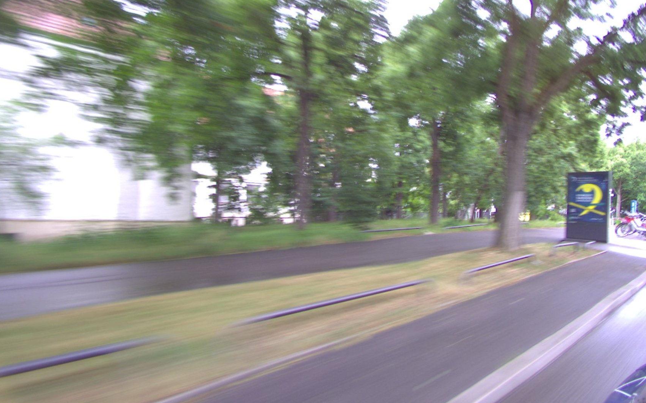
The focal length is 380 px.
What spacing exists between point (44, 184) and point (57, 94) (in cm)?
1267

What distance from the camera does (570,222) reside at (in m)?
14.7

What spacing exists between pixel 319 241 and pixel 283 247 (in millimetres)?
1396

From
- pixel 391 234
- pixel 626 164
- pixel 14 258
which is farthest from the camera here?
pixel 626 164

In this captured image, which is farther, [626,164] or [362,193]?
[626,164]

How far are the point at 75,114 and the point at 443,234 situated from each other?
11588 mm

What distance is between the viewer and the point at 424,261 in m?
7.65

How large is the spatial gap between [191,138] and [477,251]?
7.89 metres

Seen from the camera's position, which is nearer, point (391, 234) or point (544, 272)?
point (544, 272)

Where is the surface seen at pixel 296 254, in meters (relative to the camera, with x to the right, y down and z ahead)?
(-0.61, 1.16, 8.65)

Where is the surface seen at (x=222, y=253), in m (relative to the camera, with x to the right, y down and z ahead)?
(-2.28, 1.15, 8.58)

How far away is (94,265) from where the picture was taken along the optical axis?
23.0 feet

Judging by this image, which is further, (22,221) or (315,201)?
(315,201)

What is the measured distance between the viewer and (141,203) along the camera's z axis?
20131 millimetres

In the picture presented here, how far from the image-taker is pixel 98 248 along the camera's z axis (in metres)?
7.67

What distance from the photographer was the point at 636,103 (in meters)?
13.7

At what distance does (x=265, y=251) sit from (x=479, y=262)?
473cm

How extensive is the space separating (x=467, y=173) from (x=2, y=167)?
2018 cm

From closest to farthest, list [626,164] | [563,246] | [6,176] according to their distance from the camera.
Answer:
[563,246]
[6,176]
[626,164]

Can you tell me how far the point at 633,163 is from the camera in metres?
54.9

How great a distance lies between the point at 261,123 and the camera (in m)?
15.0

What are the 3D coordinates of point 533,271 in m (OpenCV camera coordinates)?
(4.06, 1.30, 7.27)

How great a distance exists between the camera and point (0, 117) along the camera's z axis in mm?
14554
